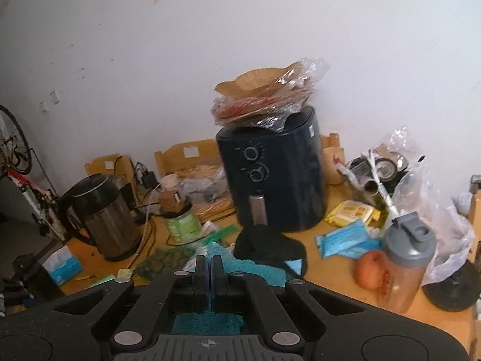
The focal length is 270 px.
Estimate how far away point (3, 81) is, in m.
1.67
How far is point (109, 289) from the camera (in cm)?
8.8
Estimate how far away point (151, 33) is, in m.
0.92
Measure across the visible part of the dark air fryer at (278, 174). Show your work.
Actual size ~ 23.3 cm
Edge pixels: (229, 187), (321, 164)
Apparent size = sqrt((321 - 229)**2 + (187 - 164)**2) = 95 px
